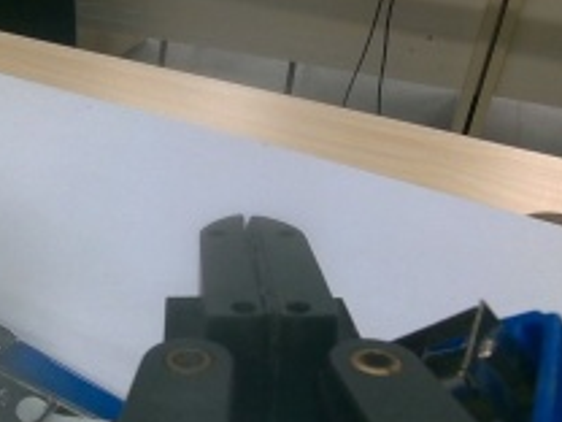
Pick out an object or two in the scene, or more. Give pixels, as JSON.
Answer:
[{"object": "stapler", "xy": [525, 380]}]

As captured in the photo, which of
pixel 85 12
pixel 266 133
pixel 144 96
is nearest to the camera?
pixel 266 133

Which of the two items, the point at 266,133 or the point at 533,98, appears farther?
the point at 533,98

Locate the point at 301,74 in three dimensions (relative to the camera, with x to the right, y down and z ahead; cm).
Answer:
(4.3, -32.7, 144.2)

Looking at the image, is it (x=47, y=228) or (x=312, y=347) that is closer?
(x=312, y=347)

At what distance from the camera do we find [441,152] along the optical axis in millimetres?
363

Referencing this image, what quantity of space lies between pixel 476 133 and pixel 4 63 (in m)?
1.190

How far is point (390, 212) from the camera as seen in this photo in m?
0.275

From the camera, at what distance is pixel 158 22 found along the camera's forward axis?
1.484 m

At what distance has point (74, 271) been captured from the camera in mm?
227

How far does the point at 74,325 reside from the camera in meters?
0.205

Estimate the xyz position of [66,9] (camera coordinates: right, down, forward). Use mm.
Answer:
(-449, -421, 1186)

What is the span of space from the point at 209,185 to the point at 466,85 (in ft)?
3.948

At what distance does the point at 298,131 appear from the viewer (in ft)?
1.227

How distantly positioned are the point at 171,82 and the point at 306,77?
1060 mm

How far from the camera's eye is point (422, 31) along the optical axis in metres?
1.334

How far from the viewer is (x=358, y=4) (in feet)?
4.314

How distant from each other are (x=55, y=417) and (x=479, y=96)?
1357mm
